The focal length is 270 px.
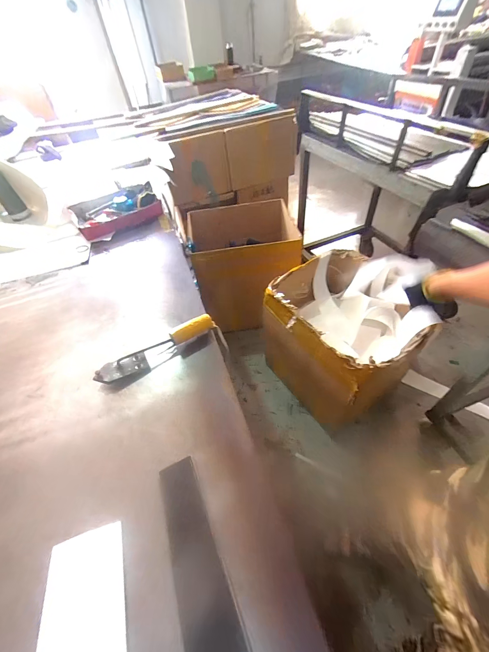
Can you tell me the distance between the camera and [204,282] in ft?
4.58

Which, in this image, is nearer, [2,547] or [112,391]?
[2,547]

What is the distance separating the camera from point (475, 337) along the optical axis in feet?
4.70

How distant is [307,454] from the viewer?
123.1 centimetres

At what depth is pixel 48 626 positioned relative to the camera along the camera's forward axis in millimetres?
353

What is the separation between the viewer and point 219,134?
1776 mm

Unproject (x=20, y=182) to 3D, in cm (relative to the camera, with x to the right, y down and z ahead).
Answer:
(-91.7, -58.8, 112.5)

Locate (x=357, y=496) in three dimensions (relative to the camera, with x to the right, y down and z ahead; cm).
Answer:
(46.3, 70.0, 112.7)

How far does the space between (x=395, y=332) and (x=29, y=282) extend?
4.294 feet

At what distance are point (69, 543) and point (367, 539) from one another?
105.0 centimetres

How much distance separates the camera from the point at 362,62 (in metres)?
2.02

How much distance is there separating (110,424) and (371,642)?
1084 millimetres

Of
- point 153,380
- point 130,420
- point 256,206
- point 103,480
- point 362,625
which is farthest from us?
point 256,206

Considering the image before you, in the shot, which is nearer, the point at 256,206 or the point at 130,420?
the point at 130,420

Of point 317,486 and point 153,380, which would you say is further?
point 317,486

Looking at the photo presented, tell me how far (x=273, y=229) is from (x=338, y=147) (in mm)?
680

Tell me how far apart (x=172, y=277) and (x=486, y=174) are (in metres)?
1.16

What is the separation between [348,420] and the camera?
1.37 metres

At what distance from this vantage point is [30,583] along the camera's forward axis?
38.3 centimetres

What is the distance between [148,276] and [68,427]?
441 mm

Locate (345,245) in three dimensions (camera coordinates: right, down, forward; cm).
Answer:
(70.8, -56.1, 192.3)

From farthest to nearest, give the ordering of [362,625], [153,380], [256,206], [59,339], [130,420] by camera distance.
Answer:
1. [256,206]
2. [362,625]
3. [59,339]
4. [153,380]
5. [130,420]

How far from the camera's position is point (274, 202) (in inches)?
61.06
